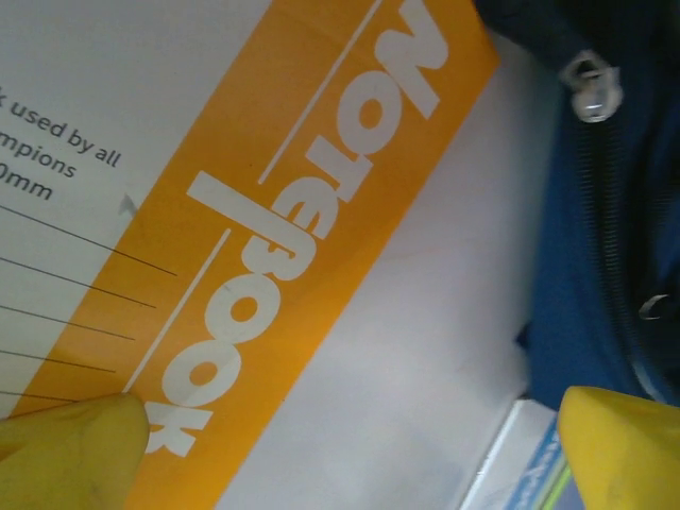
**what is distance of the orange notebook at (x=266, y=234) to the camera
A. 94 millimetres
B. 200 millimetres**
A.

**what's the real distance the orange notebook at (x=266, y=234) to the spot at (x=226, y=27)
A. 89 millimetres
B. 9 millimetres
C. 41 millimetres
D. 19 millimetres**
C.

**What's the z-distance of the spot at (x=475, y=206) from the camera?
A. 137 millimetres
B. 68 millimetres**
A.

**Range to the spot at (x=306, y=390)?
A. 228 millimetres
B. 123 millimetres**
B.

